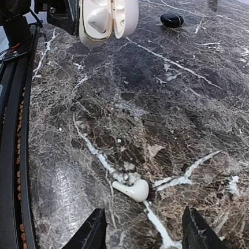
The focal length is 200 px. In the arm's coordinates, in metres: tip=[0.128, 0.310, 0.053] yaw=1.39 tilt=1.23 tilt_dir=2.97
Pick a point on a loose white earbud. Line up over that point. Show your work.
Loose white earbud: at (133, 190)
Going straight down, the gripper lands at: (147, 234)
Error right in the image ≈ -0.011 m
Error up in the image ≈ 0.036 m
Image right, in the arm's axes = (cos(yaw), sin(yaw)) = (cos(1.39), sin(1.39)) = (0.180, 0.984)
Image up, in the arm's axes = (-sin(yaw), cos(yaw)) = (-0.984, 0.180)
Move = error right × image right + error up × image up = -0.011 × (0.180, 0.984) + 0.036 × (-0.984, 0.180) = (-0.037, -0.004) m
Target = tip + move = (0.128, 0.310) + (-0.037, -0.004) = (0.091, 0.306) m
Length of the move = √((-0.037)² + (-0.004)²) = 0.037 m
Lined up before moving (within 0.02 m)? 0.037 ≥ 0.02, so no
